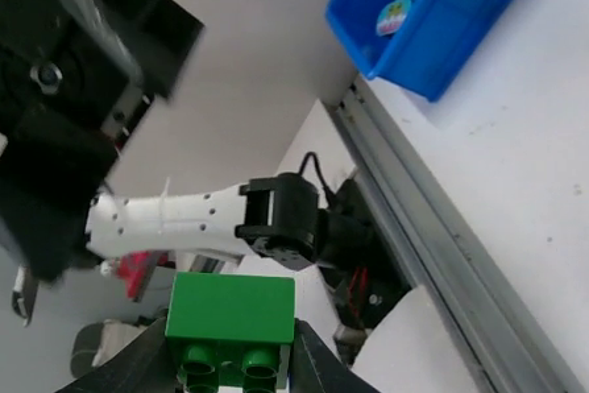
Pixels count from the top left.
depth at the green brick seen at (231,322): 5.0 inches
the blue tray seen at (459,1)–the green brick seen at (231,322) distance: 18.4 inches
the green brick seen at (231,322) grip opening: 1.2 inches
